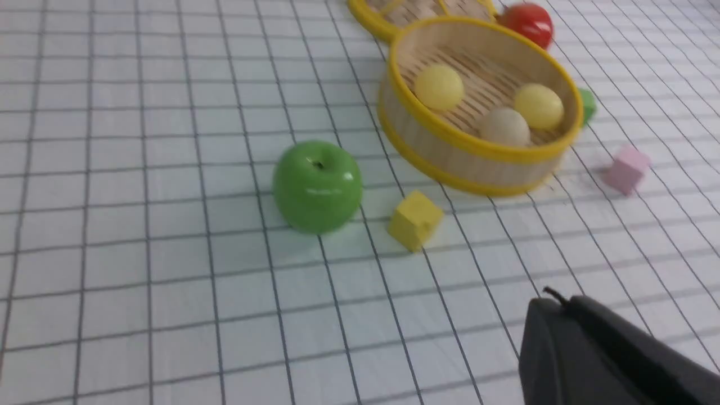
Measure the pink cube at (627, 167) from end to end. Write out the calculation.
Physical span ≈ 5.3 cm
Endpoints: (615, 188), (638, 150)
Span in the image = √((638 − 615)² + (188 − 150)²) = 44 px
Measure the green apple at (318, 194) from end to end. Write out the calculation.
Physical span ≈ 8.3 cm
Endpoints: (311, 140), (324, 232)
Span in the image = √((324 − 311)² + (232 − 140)²) = 93 px
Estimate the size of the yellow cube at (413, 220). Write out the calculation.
Physical span ≈ 5.0 cm
Endpoints: (397, 240), (431, 200)
Span in the image = √((431 − 397)² + (240 − 200)²) = 52 px
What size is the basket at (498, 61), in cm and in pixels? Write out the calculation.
Physical span ≈ 20.9 cm
Endpoints: (388, 63), (564, 150)
Span in the image = √((564 − 388)² + (150 − 63)²) = 196 px
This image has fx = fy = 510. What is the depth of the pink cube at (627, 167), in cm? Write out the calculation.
Distance = focal length × physical span ÷ span in the image = 510 × 5.3 ÷ 44 = 61.4 cm
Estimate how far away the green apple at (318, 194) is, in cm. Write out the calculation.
Distance = focal length × physical span ÷ span in the image = 510 × 8.3 ÷ 93 = 45.5 cm
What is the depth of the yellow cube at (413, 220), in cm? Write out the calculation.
Distance = focal length × physical span ÷ span in the image = 510 × 5.0 ÷ 52 = 49.0 cm
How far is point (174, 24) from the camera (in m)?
0.623
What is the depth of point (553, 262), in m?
0.525
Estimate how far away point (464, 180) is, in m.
0.541
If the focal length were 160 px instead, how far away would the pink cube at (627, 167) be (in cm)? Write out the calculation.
Distance = focal length × physical span ÷ span in the image = 160 × 5.3 ÷ 44 = 19.3 cm
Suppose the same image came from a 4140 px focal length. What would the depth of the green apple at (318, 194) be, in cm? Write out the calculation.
Distance = focal length × physical span ÷ span in the image = 4140 × 8.3 ÷ 93 = 369.5 cm
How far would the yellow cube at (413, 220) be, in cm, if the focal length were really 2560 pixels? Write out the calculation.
Distance = focal length × physical span ÷ span in the image = 2560 × 5.0 ÷ 52 = 246.2 cm
